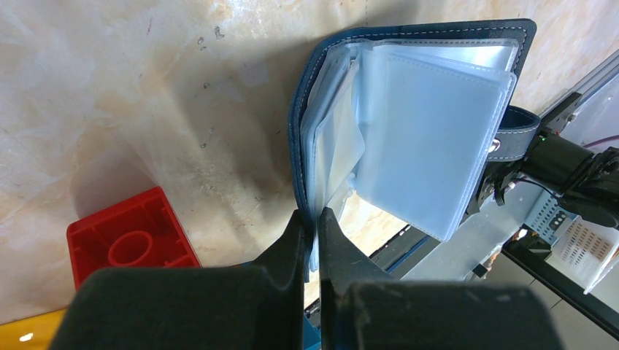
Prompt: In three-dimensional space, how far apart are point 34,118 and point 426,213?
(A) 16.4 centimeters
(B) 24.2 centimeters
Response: A

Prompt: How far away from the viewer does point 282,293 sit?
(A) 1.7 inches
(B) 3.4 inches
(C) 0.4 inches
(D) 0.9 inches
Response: A

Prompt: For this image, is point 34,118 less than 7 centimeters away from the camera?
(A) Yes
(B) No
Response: B

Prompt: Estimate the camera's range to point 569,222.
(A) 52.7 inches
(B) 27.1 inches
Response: B

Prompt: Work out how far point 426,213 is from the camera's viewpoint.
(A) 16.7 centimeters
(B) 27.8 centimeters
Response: A

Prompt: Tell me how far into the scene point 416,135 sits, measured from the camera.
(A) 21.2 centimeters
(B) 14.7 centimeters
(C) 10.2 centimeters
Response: B

